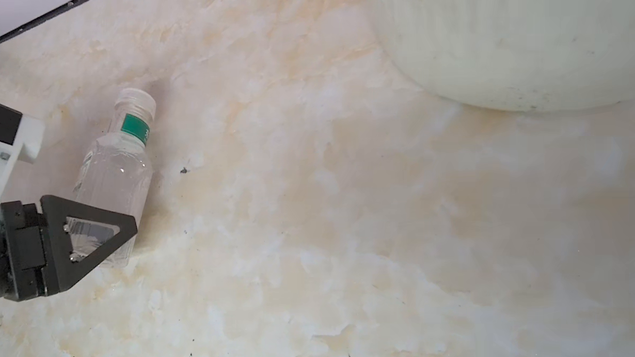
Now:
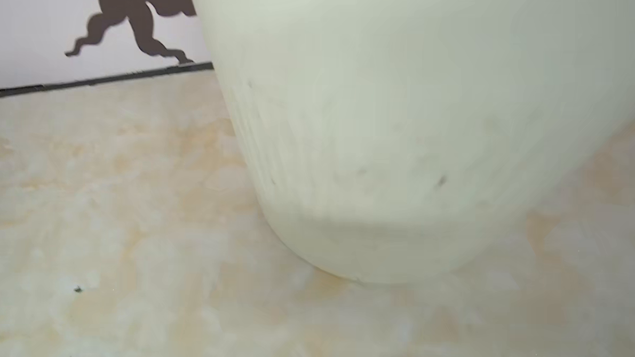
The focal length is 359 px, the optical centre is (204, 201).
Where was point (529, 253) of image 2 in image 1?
out of view
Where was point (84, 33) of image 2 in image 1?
out of view
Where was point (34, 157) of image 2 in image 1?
[124, 52]
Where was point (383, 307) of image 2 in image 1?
[574, 137]
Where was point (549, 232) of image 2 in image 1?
out of view
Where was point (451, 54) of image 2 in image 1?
out of view
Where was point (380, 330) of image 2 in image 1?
[568, 167]
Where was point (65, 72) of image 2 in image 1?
out of view
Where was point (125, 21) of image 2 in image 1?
out of view
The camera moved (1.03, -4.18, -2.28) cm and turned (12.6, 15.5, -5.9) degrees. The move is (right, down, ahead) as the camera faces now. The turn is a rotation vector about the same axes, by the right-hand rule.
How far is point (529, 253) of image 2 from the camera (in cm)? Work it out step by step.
Same point in image 1: out of view, so can't triangulate
Depth by eye: about 27.6 cm
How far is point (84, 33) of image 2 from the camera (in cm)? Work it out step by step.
Same point in image 1: out of view, so can't triangulate
Depth by eye: about 52.3 cm
